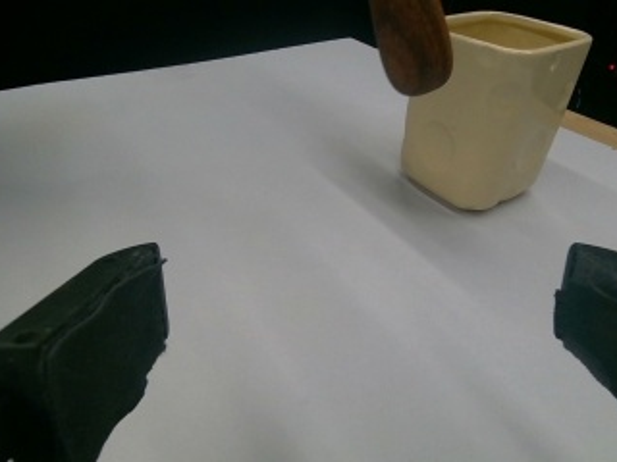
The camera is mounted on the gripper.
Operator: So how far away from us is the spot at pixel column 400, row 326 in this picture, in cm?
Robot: Depth: 21.4 centimetres.
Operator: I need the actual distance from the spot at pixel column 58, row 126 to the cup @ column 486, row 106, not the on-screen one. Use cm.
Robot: My estimate is 36.0 centimetres.
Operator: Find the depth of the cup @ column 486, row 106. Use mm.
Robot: I'd estimate 235 millimetres.
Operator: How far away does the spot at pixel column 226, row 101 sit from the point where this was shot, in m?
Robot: It's about 0.432 metres away.
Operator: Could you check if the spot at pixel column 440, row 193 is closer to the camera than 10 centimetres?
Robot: no
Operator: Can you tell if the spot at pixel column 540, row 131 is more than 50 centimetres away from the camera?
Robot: no
